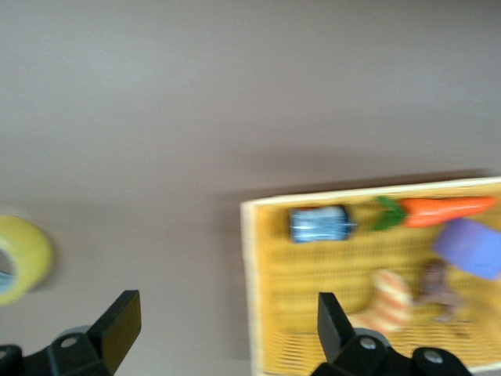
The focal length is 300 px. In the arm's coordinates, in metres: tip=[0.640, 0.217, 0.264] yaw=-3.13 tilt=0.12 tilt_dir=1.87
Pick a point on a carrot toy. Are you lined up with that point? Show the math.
Carrot toy: pixel (446, 210)
Going straight down, the gripper lands at: (236, 188)
Offset right in the image ≈ 0.285 m
Offset up in the image ≈ -0.028 m
Image right, in the arm's axes = (cos(yaw), sin(yaw)) = (cos(-3.13), sin(-3.13)) = (-1.000, -0.012)
Image up, in the arm's axes = (-sin(yaw), cos(yaw)) = (0.012, -1.000)
Move = offset right × image right + offset up × image up = 0.285 × (-1.000, -0.012) + (-0.028) × (0.012, -1.000) = (-0.285, 0.025) m
Goal = tip + move = (0.640, 0.217) + (-0.285, 0.025) = (0.355, 0.242) m
Distance to move = √((-0.285)² + 0.025²) = 0.286 m
Lined up (within 0.02 m)? 0.286 ≥ 0.02, so no
